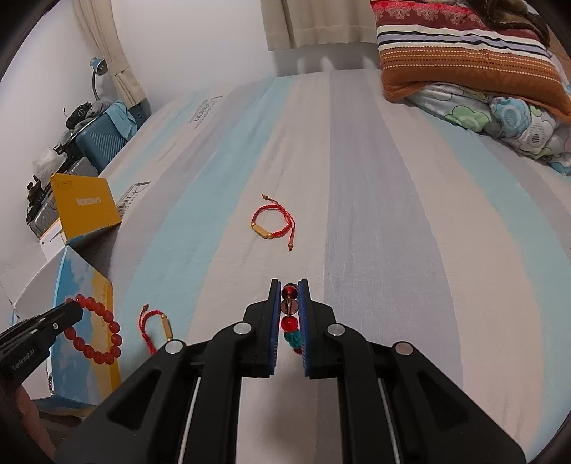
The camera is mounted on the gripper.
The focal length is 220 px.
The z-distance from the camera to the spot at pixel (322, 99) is 63 cm.
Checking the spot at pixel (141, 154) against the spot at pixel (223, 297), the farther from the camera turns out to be the spot at pixel (141, 154).
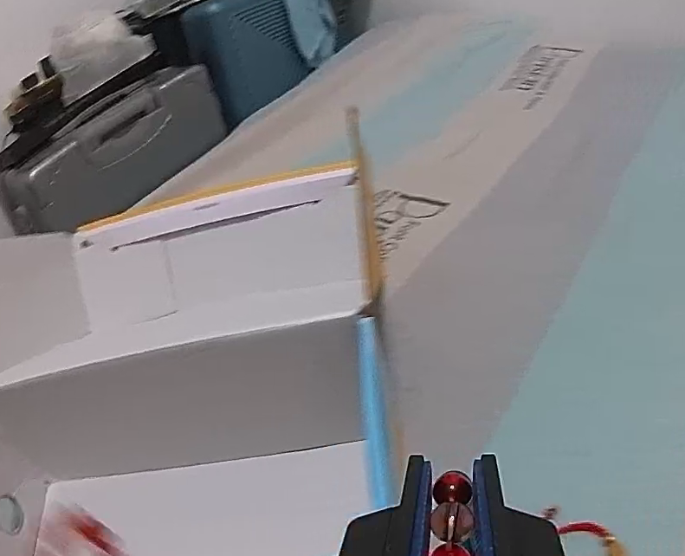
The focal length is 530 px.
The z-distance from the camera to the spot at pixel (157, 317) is 57 cm.
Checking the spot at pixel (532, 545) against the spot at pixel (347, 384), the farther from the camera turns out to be the spot at pixel (347, 384).
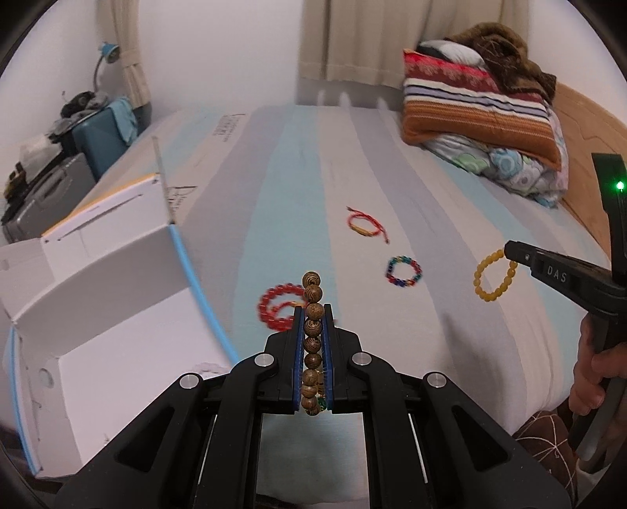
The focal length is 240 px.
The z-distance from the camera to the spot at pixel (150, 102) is 89 cm.
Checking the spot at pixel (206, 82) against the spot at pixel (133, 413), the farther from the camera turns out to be the spot at pixel (206, 82).
